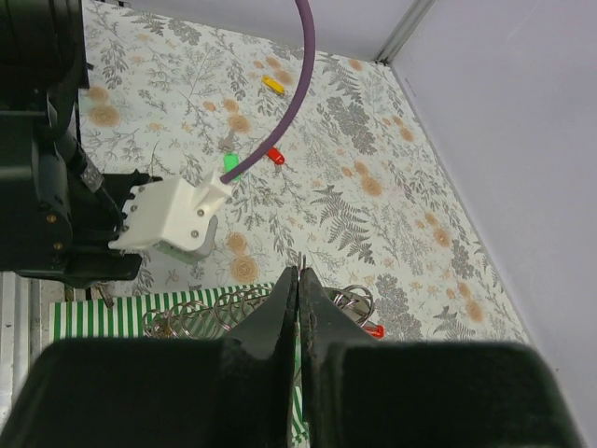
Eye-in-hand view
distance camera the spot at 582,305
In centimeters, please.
63.3 cm
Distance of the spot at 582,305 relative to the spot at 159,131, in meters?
0.762 m
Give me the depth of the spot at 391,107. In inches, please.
33.5 in
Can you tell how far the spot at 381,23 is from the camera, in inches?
35.4 in
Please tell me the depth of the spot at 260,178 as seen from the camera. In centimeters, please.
57.6 cm
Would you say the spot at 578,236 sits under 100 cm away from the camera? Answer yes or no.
yes
